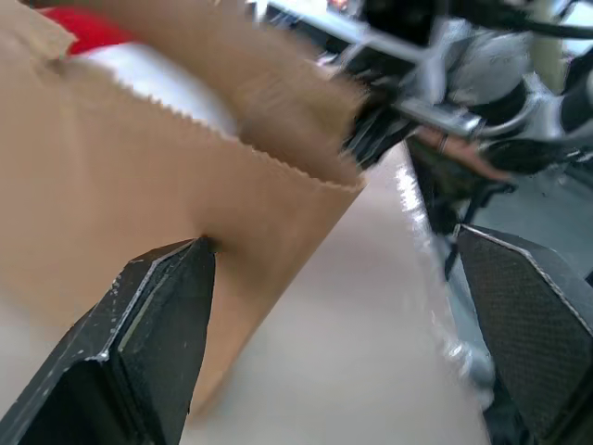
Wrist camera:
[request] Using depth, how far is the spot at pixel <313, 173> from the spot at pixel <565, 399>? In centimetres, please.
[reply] 6.6cm
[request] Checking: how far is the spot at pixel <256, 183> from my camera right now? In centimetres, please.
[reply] 8.3cm
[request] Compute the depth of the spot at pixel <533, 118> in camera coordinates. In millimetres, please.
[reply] 333mm
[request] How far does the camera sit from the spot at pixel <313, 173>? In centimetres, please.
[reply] 9.1cm
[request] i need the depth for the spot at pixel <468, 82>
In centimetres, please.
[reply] 26.0cm
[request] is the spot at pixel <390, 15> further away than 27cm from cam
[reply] no
